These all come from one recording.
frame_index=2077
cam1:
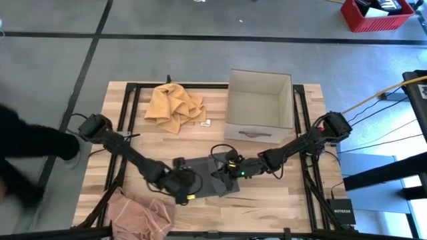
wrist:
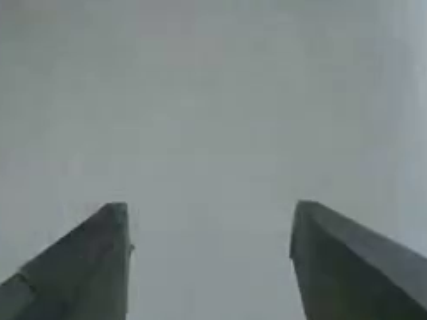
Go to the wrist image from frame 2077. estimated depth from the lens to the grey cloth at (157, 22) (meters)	0.187
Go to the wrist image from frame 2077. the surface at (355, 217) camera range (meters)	0.178
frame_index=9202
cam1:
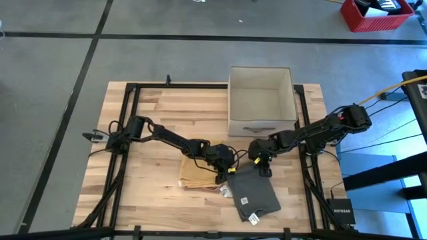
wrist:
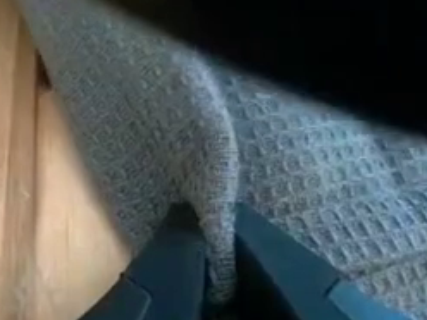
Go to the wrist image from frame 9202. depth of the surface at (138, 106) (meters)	0.115
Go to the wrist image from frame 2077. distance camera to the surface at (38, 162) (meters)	0.178
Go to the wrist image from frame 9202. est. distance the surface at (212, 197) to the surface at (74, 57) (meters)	0.044
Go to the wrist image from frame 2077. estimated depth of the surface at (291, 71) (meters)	0.186
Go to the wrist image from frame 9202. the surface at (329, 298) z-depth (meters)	0.070
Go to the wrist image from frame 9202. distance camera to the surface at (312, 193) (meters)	0.128
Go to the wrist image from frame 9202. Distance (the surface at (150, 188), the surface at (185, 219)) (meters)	0.018
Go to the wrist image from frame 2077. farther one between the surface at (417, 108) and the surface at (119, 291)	surface at (417, 108)
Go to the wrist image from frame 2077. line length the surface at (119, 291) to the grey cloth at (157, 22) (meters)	0.118
